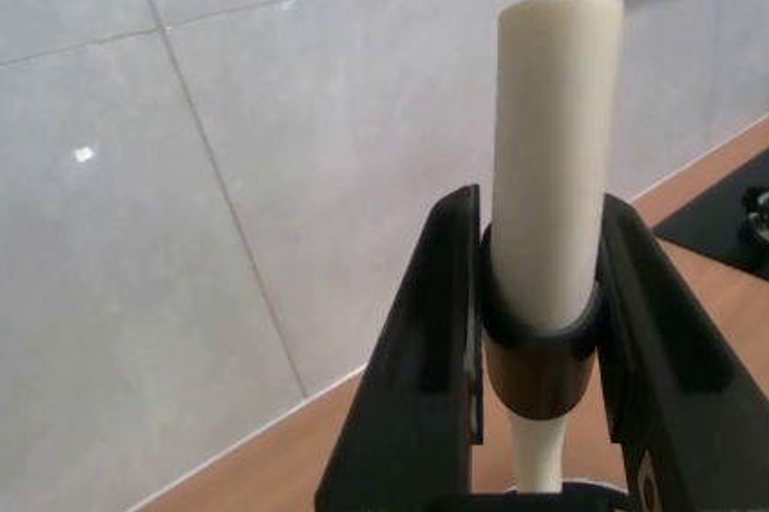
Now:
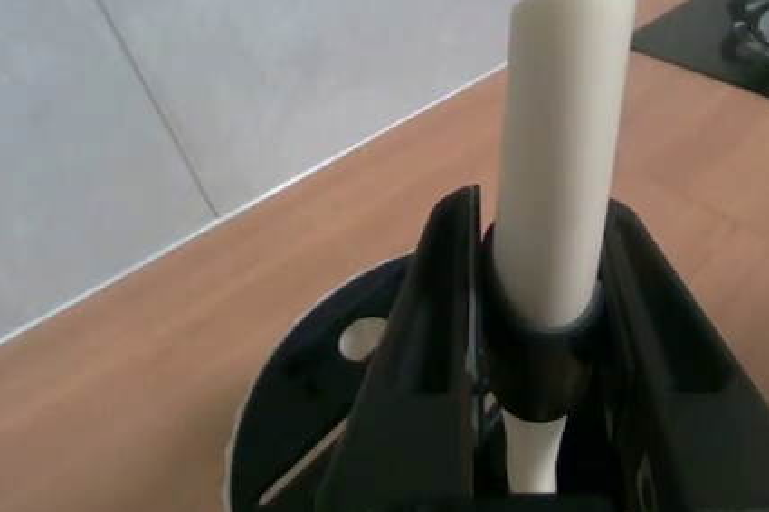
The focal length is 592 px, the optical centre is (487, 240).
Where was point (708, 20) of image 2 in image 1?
[725, 212]
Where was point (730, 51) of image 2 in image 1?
[747, 240]
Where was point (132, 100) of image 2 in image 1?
[251, 308]
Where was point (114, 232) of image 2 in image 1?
[221, 414]
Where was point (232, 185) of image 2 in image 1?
[318, 368]
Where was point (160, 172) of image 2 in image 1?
[263, 363]
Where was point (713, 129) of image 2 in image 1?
[737, 319]
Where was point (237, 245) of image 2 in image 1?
[324, 426]
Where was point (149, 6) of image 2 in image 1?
[273, 237]
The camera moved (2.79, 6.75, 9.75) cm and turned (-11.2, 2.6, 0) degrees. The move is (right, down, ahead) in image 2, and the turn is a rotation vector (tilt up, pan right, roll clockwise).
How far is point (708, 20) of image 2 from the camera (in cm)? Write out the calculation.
In image 1: (725, 212)
Lens distortion: small
Corrected for the turn = (725, 212) rotated by (11.2, -2.6, 0) degrees = (701, 95)
Shift in y = 95 - 20 = 75 px
Pixels from centre = 95 - 240 = -145 px
Depth = (focal length * move down - pixels from centre * move ahead) / shift = (592 * 6.75 - (-145) * 9.75) / 75 = (3996 - (-1413.75)) / 75 = 5409.75 / 75 = 72.1 cm
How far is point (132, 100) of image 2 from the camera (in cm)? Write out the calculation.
In image 1: (251, 308)
Lens distortion: small
Corrected for the turn = (251, 308) rotated by (11.2, -2.6, 0) degrees = (220, 192)
Shift in y = 192 - 100 = 92 px
Pixels from centre = 192 - 240 = -48 px
Depth = (focal length * move down - pixels from centre * move ahead) / shift = (592 * 6.75 - (-48) * 9.75) / 92 = (3996 - (-468)) / 92 = 4464 / 92 = 48.5 cm
